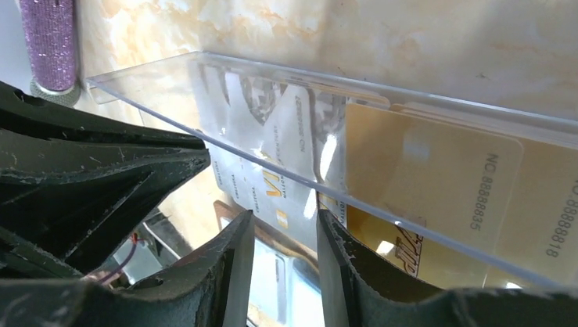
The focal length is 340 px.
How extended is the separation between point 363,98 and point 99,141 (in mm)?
103

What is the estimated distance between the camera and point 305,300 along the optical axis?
214mm

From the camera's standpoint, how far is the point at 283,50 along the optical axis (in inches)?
5.86

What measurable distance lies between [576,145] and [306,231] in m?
0.117

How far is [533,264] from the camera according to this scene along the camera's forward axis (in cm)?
9.7

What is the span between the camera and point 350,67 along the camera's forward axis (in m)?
0.127

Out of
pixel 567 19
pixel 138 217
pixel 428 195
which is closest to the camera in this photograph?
pixel 567 19

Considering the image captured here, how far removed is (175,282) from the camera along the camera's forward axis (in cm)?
7.3

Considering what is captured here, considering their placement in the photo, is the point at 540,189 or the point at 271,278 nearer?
the point at 540,189

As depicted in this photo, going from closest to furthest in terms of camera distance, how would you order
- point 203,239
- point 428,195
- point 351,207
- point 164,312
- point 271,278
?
point 164,312 → point 428,195 → point 351,207 → point 271,278 → point 203,239

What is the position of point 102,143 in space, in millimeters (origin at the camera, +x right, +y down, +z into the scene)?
(-74, -8, 134)

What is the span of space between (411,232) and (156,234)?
0.395m

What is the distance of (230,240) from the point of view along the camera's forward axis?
4.07 inches

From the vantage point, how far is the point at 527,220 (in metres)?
0.094

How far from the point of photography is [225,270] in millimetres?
85

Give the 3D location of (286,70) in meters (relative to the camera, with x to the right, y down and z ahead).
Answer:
(-0.001, -0.041, 0.152)

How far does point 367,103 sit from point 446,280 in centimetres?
7.1

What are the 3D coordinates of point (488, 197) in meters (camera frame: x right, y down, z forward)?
(0.059, 0.010, 0.098)

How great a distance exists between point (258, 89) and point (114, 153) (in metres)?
0.066

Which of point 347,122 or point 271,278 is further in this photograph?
point 271,278

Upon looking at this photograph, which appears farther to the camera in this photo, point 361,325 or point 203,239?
point 203,239

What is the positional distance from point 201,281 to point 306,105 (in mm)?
85

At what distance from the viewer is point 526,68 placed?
0.087 metres
